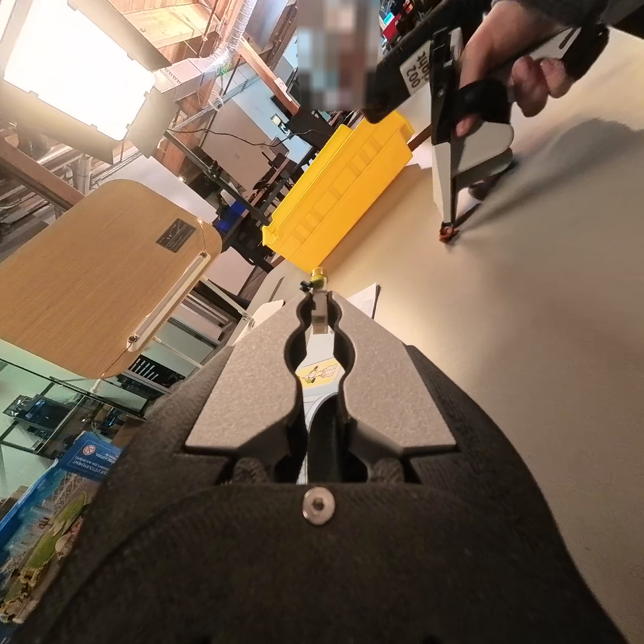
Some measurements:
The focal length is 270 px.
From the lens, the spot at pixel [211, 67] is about 4.54 m away.
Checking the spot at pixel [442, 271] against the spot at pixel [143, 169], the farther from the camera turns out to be the spot at pixel [143, 169].
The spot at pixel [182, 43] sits 4.43 m from the camera.
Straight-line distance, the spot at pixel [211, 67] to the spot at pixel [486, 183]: 6.28 m.
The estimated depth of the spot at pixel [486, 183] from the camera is 0.26 m.
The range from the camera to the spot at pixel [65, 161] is 2.74 m.
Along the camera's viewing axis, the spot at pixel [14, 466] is 4.55 m out.
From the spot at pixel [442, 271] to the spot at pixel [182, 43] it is 6.61 m.
